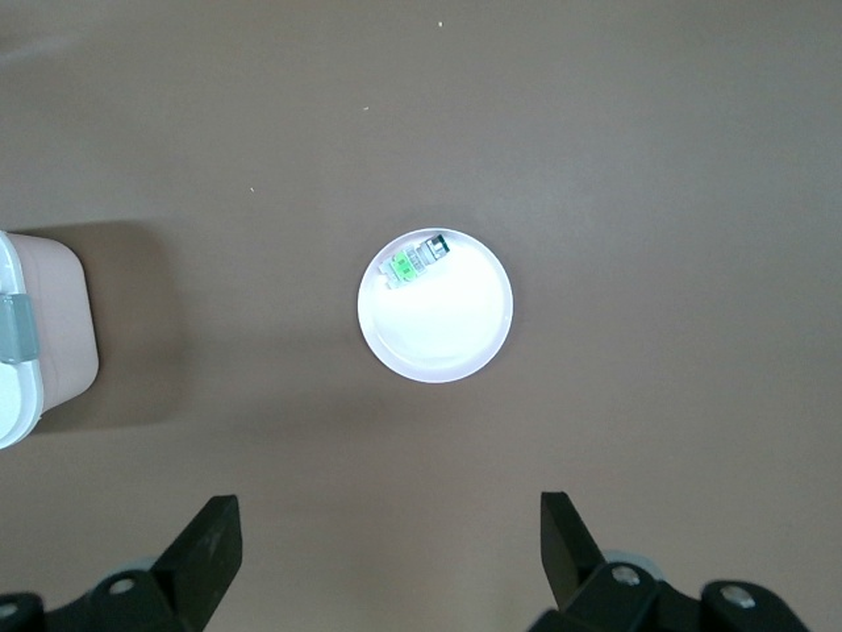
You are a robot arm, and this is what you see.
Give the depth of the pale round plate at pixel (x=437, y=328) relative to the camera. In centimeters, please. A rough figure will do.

62 cm

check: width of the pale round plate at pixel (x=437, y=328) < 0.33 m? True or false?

true

